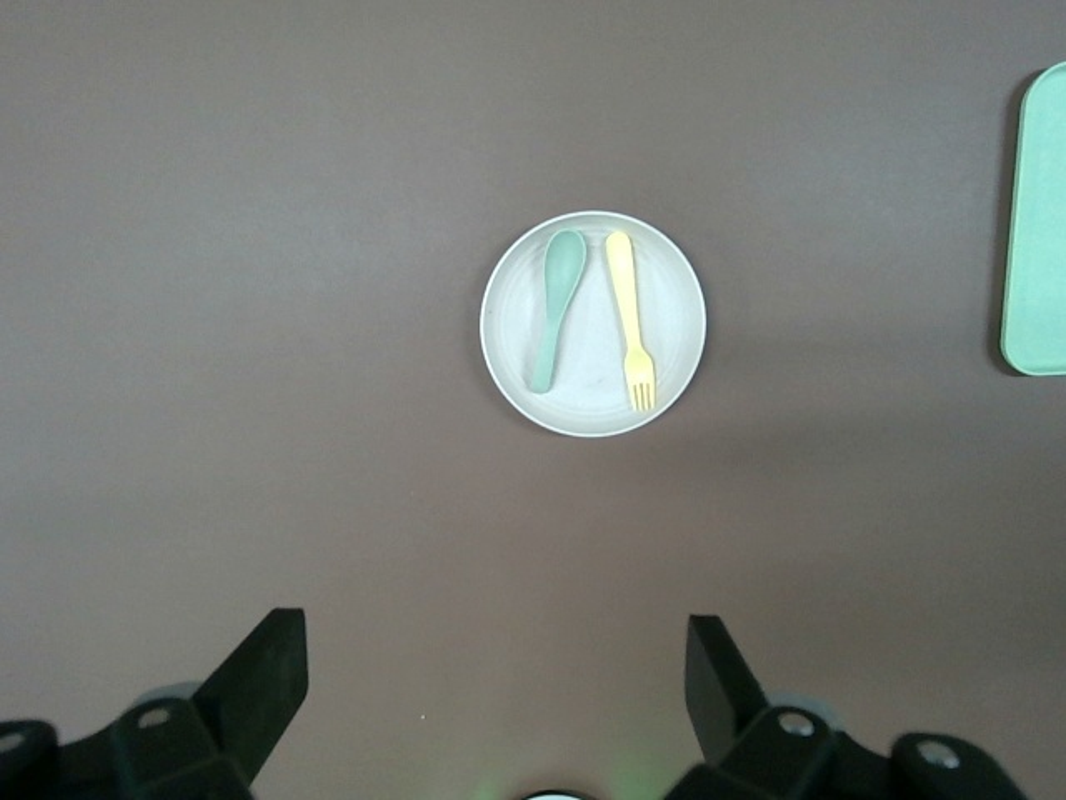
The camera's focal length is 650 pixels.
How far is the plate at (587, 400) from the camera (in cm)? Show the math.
True span ≈ 20.2 cm
Edge pixels: (592, 210), (592, 435)
Span in the image = 435 − 210 = 225 px
Depth = focal length × true span / span in the image = 650 × 20.2 / 225 = 58.4 cm
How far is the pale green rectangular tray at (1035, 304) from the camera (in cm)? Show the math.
True span ≈ 25.0 cm
Edge pixels: (1033, 84), (1033, 374)
Span in the image = 374 − 84 = 290 px
Depth = focal length × true span / span in the image = 650 × 25.0 / 290 = 56.0 cm
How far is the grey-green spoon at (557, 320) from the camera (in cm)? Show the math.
True span ≈ 14.2 cm
Edge pixels: (550, 387), (568, 230)
Span in the image = √((568 − 550)² + (387 − 230)²) = 158 px
Depth = focal length × true span / span in the image = 650 × 14.2 / 158 = 58.4 cm
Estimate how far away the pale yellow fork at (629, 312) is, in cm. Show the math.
True span ≈ 16.3 cm
Edge pixels: (616, 232), (646, 411)
Span in the image = √((646 − 616)² + (411 − 232)²) = 181 px
Depth = focal length × true span / span in the image = 650 × 16.3 / 181 = 58.5 cm
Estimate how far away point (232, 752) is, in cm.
11.7
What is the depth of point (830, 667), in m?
0.649
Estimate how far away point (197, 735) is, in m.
0.101
